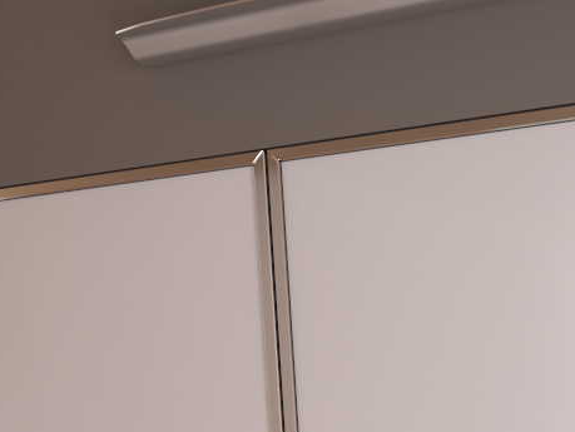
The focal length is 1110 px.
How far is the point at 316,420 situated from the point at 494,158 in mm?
464

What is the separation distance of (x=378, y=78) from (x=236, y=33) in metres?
0.22

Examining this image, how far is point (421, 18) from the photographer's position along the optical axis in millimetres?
1639

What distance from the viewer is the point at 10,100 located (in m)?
1.92

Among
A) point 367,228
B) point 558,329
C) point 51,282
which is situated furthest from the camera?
point 51,282

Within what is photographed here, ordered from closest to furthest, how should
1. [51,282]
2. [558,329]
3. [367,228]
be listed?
[558,329], [367,228], [51,282]

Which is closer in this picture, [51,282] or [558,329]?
[558,329]

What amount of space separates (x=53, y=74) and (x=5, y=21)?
0.47 feet

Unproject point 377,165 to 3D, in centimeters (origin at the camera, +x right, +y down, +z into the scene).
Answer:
(13, -7, 166)

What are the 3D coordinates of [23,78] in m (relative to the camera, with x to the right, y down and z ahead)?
(-0.46, -0.24, 1.91)

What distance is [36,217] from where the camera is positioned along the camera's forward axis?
6.20 ft

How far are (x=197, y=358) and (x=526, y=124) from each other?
0.61 m

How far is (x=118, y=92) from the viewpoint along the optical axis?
1.83 meters

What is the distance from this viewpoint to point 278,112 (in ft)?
5.63

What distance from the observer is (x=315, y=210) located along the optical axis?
169 centimetres

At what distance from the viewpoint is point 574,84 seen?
1.55m

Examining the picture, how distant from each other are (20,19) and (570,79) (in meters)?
0.94

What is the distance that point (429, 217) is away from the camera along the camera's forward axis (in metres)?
1.62

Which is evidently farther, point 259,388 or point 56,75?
point 56,75

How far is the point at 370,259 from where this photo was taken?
1648mm

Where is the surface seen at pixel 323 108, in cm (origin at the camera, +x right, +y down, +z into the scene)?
(5, -16, 169)

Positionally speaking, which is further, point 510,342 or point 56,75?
point 56,75

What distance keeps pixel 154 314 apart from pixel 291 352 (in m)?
0.25
